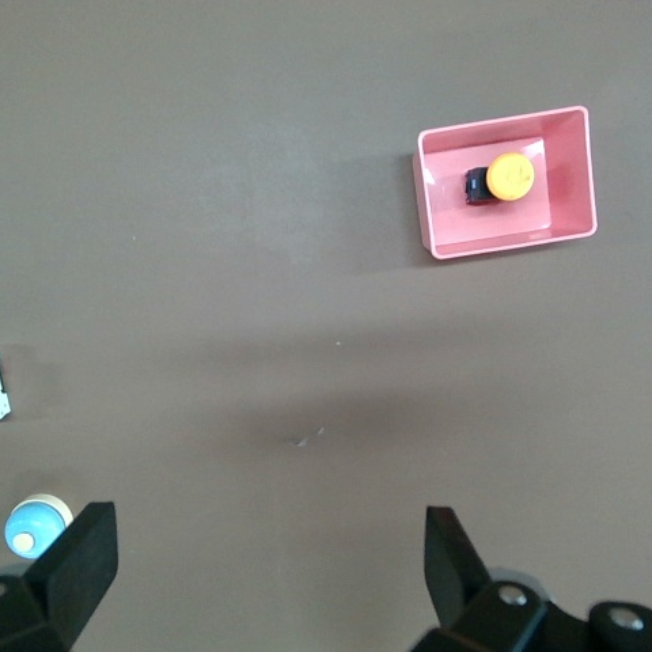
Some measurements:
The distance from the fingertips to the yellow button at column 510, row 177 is 14.7 inches.
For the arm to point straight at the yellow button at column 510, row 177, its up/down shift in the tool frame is 6.0 inches up.
